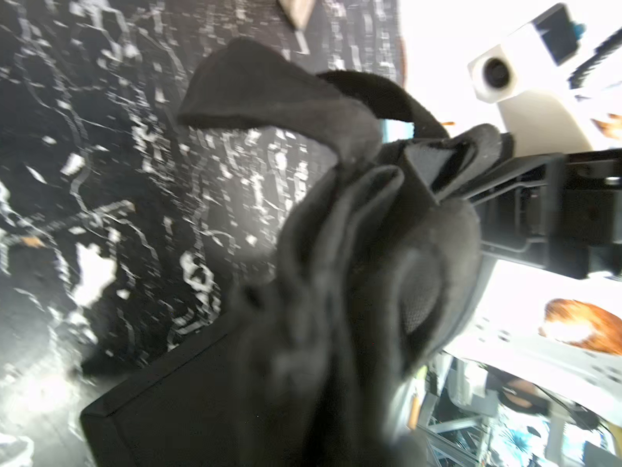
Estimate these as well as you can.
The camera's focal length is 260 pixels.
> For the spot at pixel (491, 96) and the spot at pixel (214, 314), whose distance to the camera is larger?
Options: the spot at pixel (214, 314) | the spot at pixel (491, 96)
the spot at pixel (214, 314)
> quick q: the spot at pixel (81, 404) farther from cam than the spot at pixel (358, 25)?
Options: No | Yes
No
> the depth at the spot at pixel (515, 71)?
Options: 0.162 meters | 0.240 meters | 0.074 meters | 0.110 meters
0.162 meters
